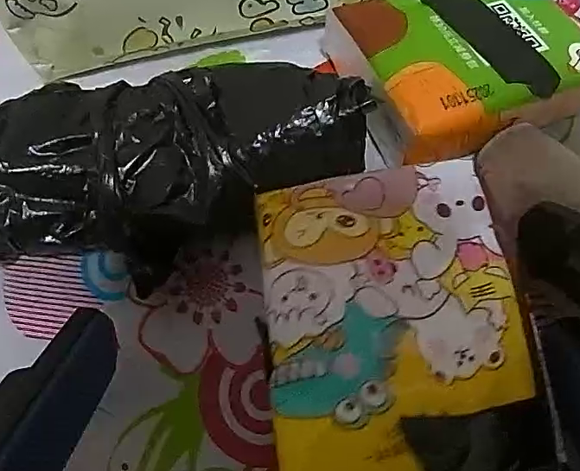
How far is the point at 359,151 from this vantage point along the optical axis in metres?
0.12

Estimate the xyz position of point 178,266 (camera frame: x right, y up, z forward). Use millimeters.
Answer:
(-28, -8, 133)

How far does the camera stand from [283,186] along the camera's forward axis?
12.3 centimetres

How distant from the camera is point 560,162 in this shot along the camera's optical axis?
11.8cm

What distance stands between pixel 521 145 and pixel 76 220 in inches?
4.41

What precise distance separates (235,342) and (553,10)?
0.13 metres

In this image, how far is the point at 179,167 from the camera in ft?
0.40

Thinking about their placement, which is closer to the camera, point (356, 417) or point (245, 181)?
point (356, 417)

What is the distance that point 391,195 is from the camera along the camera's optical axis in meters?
0.11

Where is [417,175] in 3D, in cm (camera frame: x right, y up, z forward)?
(2.8, 1.3, 11.3)

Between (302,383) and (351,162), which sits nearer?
(302,383)

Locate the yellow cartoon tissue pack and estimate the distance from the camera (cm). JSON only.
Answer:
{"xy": [388, 356], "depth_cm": 9.2}

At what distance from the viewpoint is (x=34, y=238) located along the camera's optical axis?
0.12 metres

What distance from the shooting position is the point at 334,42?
153mm

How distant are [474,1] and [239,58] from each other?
0.08 meters

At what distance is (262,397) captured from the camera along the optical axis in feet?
0.39

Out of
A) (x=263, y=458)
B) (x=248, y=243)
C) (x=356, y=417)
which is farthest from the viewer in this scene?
(x=248, y=243)

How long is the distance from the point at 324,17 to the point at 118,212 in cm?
9.5
